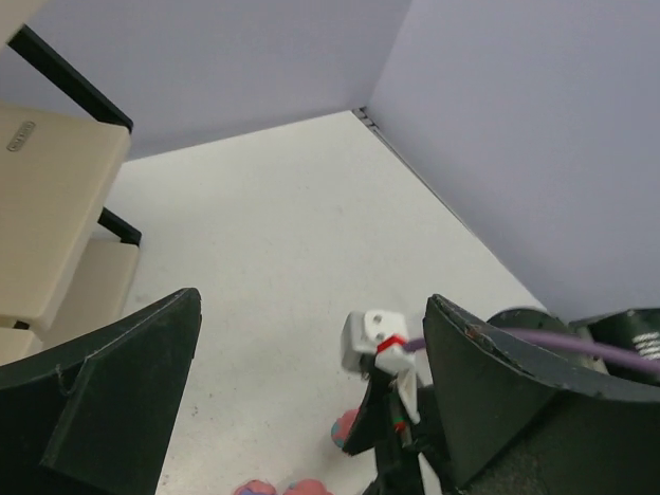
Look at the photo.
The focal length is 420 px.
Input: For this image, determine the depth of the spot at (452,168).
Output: The camera is 91.6cm from the spot at (452,168).
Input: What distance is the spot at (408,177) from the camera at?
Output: Its depth is about 91.9cm.
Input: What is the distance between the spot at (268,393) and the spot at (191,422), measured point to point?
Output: About 9.9cm, straight-line.
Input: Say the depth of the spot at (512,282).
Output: Roughly 81.3cm.
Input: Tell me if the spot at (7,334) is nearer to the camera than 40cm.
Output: yes
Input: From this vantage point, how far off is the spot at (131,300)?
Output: The camera is 55.6cm from the spot at (131,300).
